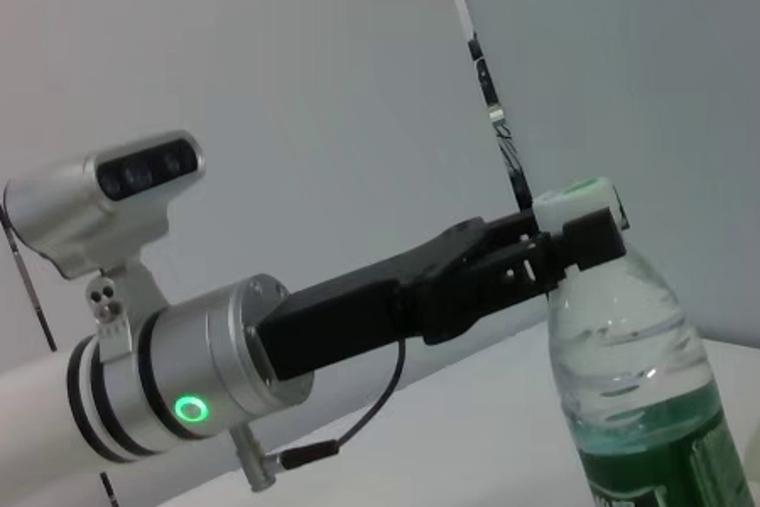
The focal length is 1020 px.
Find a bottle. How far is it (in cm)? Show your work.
Position in the image: (637, 389)
Edges: (578, 451), (720, 406)
Span in pixels = sqrt((720 - 578)^2 + (451 - 406)^2) = 149 px
Physical span: about 5.5 cm
Distance from the camera = focal length * physical span / span in pixels = 1020 * 5.5 / 149 = 37.7 cm
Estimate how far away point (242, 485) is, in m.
0.782
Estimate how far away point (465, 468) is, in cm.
68.0
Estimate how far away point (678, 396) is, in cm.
36.6
